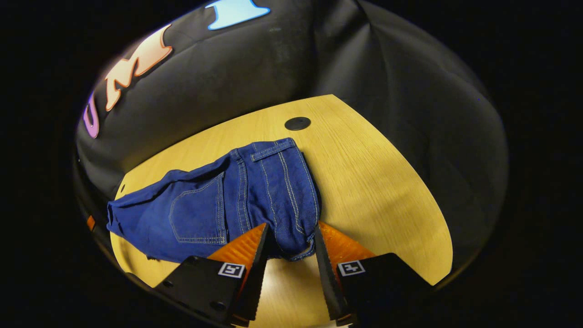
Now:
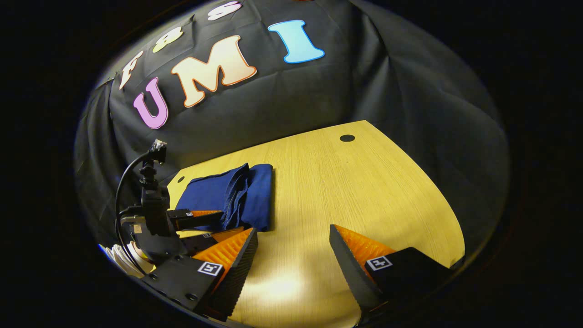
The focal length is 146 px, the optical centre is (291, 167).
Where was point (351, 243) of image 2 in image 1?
on the gripper
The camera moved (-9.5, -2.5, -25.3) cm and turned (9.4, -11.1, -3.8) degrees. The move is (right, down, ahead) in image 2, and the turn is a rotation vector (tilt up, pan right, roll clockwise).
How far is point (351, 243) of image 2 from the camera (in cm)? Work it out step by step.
Same point in image 1: it moves with the camera, so can't triangulate
Estimated depth: about 10.1 cm
